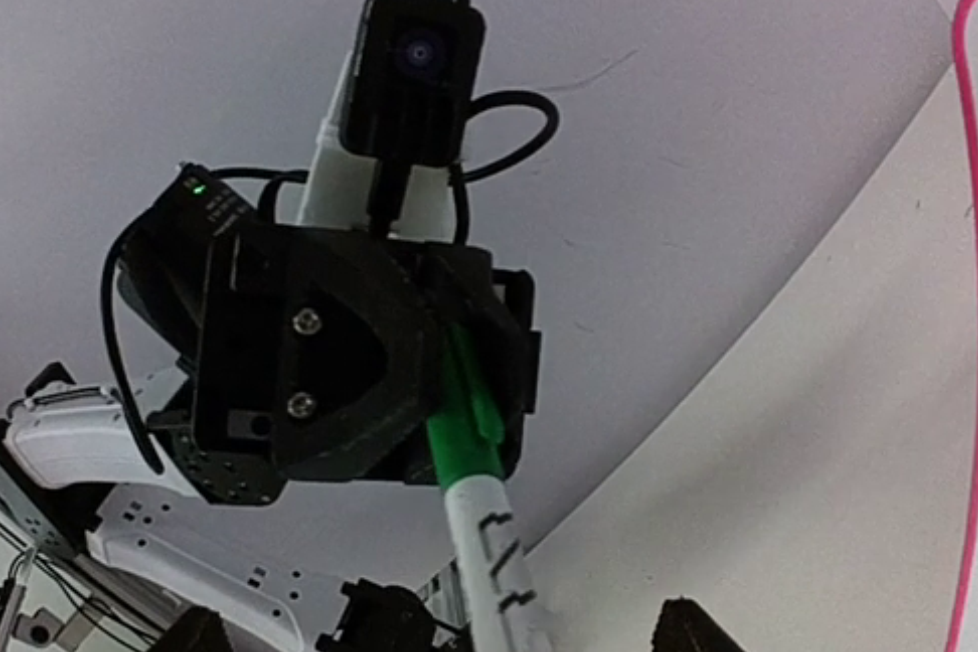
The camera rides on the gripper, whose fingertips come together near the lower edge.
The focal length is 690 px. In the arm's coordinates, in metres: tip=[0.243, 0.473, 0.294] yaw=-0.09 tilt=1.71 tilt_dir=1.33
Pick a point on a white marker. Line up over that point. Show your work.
White marker: pixel (498, 570)
Where the gripper would land: below the image
Error right in the image ~ 0.013 m
Error up in the image ~ 0.000 m
Image right, in the arm's axes = (cos(yaw), sin(yaw)) = (cos(-0.09), sin(-0.09)) = (0.996, -0.090)
Image up, in the arm's axes = (-sin(yaw), cos(yaw)) = (0.090, 0.996)
Move = error right * image right + error up * image up = 0.013 * (0.996, -0.090) + 0.000 * (0.090, 0.996) = (0.013, -0.001) m
Goal = tip + move = (0.243, 0.473) + (0.013, -0.001) = (0.256, 0.472) m
Length of the move = sqrt(0.013**2 + (-0.001)**2) = 0.013 m
Already lined up (within 0.02 m)? 0.013 < 0.02, so yes
